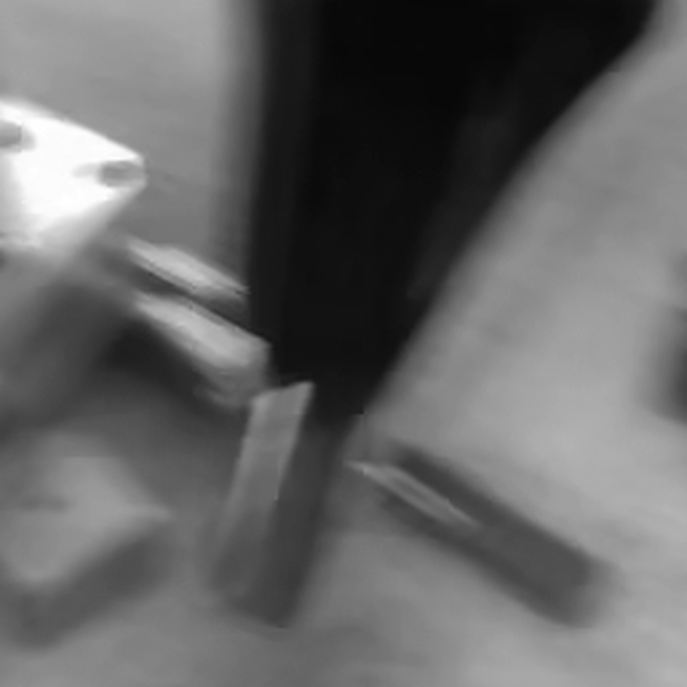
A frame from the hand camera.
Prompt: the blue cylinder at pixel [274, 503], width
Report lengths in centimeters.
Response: For the blue cylinder at pixel [274, 503], the width is 1.6 cm.

